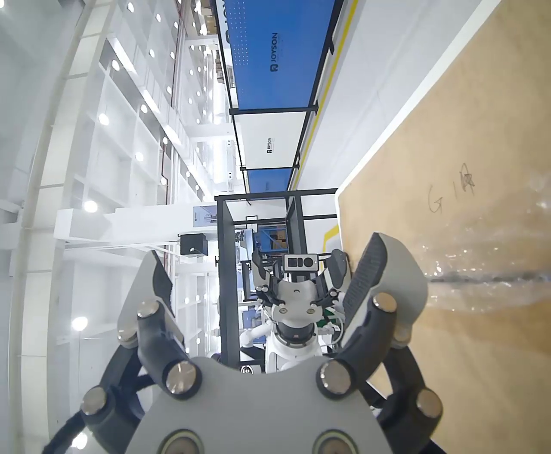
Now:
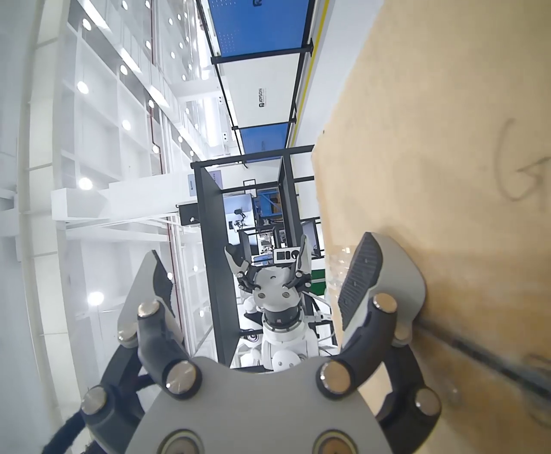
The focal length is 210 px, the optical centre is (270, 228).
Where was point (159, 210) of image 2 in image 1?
[159, 238]
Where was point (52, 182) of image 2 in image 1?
[60, 201]
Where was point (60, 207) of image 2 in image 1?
[63, 225]
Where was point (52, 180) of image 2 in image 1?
[60, 199]
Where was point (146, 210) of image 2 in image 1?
[146, 237]
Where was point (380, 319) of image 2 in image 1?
on the gripper
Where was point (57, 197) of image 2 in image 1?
[63, 217]
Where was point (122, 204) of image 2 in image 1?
[123, 229]
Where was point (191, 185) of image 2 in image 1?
[195, 217]
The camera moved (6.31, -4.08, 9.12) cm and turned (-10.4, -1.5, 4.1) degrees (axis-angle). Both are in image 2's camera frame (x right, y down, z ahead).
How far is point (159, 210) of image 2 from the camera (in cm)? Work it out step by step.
Same point in image 1: (159, 238)
Lens distortion: small
Corrected for the turn = (159, 238) rotated by (10.4, 1.5, -4.1) degrees = (165, 208)
Shift in x = 165 - 159 = 6 px, too small to triangulate
Estimated depth ~ 357.4 cm
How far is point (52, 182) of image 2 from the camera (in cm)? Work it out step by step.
Same point in image 1: (60, 201)
Lens distortion: too large to triangulate
Estimated depth ~ 246.4 cm
